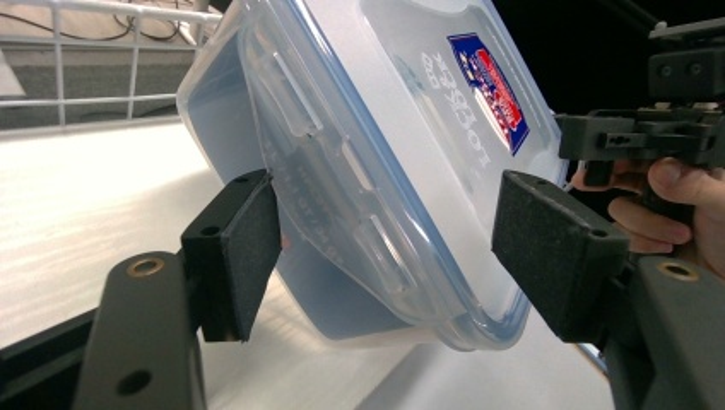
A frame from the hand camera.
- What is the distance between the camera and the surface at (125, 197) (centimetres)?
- Roughly 35.5cm from the viewpoint.
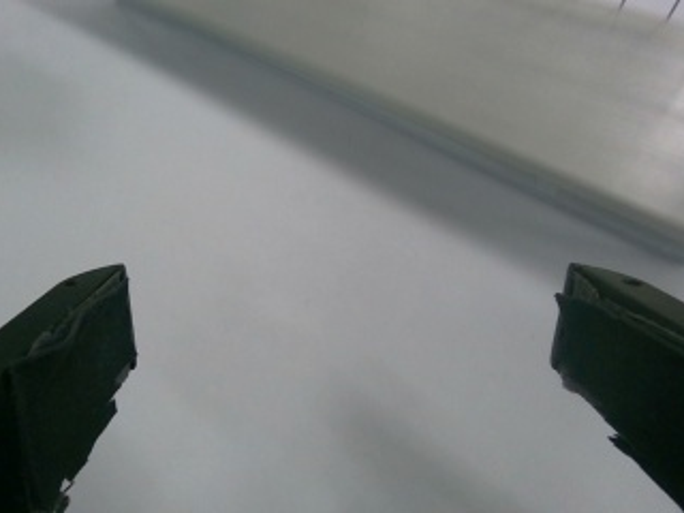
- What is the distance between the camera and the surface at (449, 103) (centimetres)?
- Roughly 23.6cm from the viewpoint.
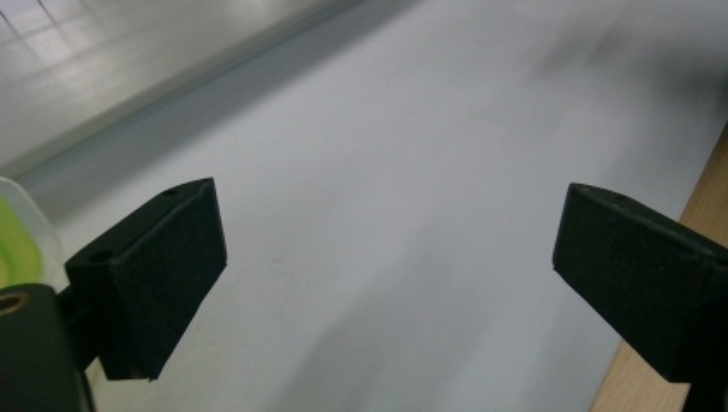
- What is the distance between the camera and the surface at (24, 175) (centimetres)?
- Roughly 19.3cm from the viewpoint.
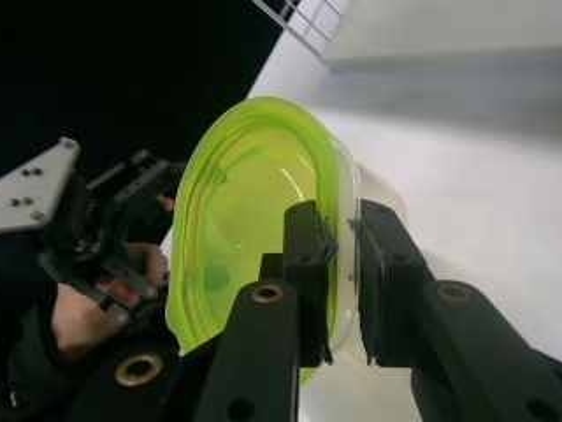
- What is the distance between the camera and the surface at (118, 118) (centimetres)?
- Roughly 111.9cm from the viewpoint.
